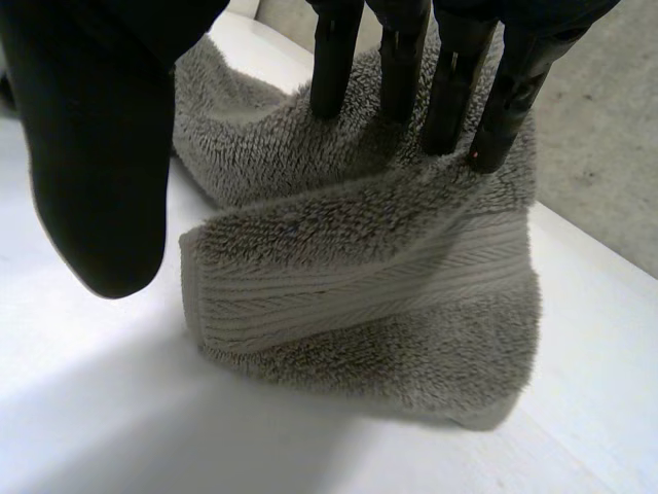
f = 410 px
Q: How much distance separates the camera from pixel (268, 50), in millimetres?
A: 777 millimetres
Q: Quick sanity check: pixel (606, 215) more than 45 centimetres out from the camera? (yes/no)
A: Yes
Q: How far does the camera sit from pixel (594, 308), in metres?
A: 0.497 metres
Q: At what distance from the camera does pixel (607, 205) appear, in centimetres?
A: 63.0 centimetres
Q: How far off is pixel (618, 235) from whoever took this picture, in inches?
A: 24.8 inches
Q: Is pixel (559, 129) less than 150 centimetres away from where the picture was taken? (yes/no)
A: Yes
